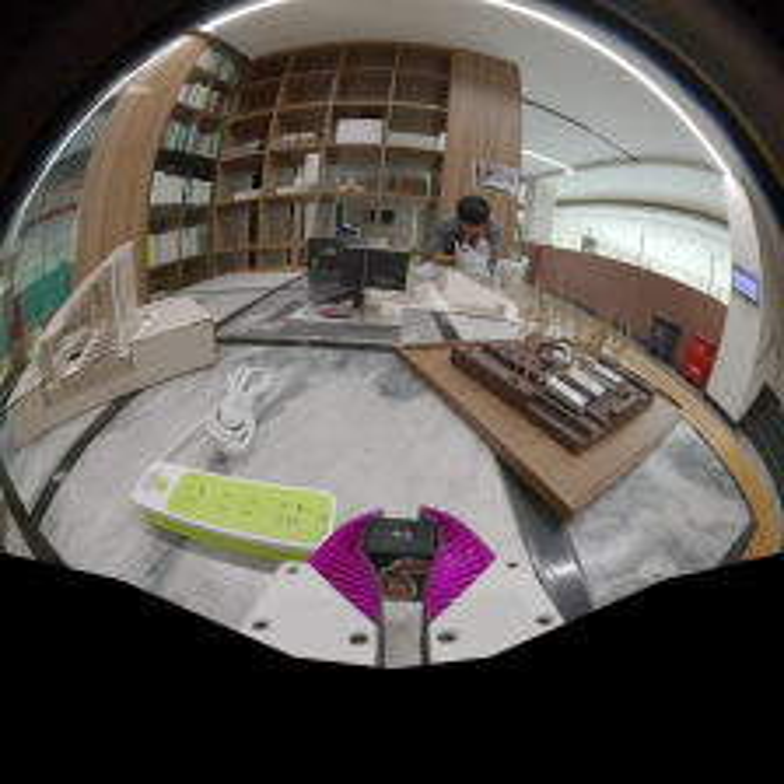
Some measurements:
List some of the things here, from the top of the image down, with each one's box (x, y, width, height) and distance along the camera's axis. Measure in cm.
black box: [340, 245, 28, 45], 65.8 cm
black box: [364, 248, 46, 42], 66.7 cm
white architectural model: [444, 270, 67, 48], 109.3 cm
brown wooden tray: [396, 343, 283, 179], 30.0 cm
green white power strip: [133, 462, 203, 98], 20.5 cm

